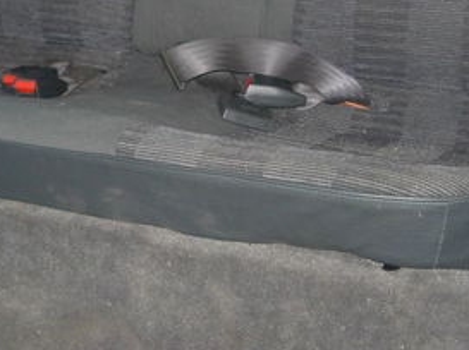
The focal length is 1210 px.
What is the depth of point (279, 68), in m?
1.440
